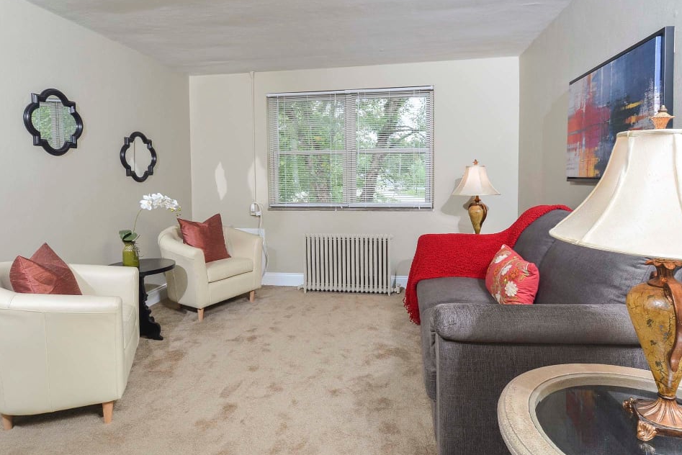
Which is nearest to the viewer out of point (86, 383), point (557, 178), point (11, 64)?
point (86, 383)

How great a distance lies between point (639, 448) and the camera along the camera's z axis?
1.02 metres

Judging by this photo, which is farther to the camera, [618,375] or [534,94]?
[534,94]

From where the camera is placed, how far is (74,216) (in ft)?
11.6

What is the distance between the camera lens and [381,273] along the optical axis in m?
4.84

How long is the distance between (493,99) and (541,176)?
112cm

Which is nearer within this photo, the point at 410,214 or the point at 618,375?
the point at 618,375

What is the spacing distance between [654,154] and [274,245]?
4542mm

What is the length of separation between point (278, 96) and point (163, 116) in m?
1.22

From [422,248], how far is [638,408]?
2.45 metres

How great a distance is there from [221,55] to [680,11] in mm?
3615

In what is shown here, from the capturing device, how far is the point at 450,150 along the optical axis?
191 inches

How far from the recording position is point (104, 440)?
7.01 feet

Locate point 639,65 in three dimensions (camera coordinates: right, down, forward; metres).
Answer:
(1.45, -0.79, 2.28)

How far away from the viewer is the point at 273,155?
5198mm

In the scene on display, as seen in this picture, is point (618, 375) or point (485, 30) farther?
point (485, 30)

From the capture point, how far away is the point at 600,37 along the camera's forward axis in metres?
2.81

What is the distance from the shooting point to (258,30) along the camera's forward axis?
370 centimetres

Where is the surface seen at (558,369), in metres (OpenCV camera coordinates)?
(0.64, 0.42, 1.37)

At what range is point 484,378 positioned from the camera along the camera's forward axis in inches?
63.1

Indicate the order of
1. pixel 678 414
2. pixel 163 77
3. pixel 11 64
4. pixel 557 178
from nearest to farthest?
pixel 678 414, pixel 11 64, pixel 557 178, pixel 163 77

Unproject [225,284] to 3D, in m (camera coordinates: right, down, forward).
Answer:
(-1.03, 0.51, 4.12)

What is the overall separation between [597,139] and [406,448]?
206 cm
